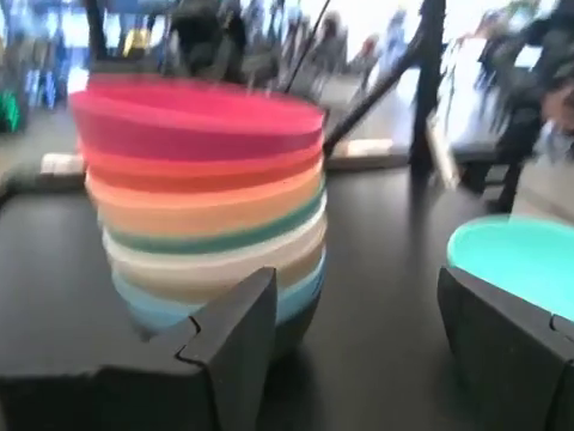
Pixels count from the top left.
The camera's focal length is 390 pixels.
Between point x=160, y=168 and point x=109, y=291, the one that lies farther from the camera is point x=109, y=291.
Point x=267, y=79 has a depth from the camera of 51.8 cm.
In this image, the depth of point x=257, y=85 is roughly 51.9 cm.
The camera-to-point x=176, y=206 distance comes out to 18.8 cm.
